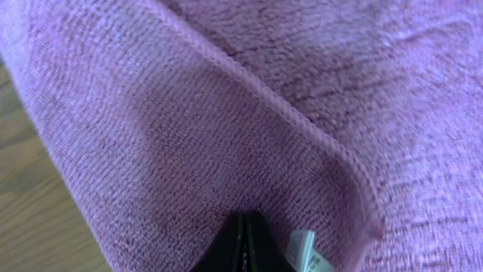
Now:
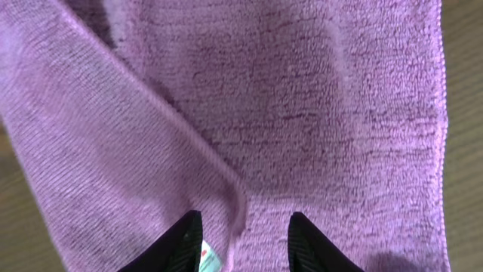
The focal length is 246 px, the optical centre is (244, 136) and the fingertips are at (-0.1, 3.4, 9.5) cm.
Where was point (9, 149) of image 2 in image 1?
[29, 151]
